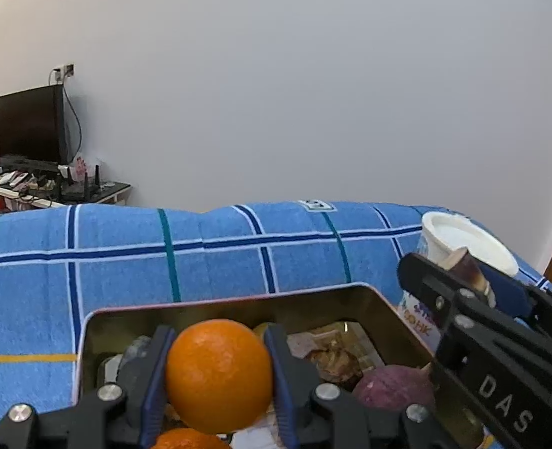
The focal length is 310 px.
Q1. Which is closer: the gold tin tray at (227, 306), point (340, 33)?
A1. gold tin tray at (227, 306)

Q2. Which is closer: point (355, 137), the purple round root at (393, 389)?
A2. purple round root at (393, 389)

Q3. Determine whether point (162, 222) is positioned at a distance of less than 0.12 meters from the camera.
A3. no

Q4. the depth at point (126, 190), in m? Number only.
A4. 1.375

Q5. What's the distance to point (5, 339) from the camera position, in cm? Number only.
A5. 14.1

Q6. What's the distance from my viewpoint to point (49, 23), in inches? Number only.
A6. 44.3

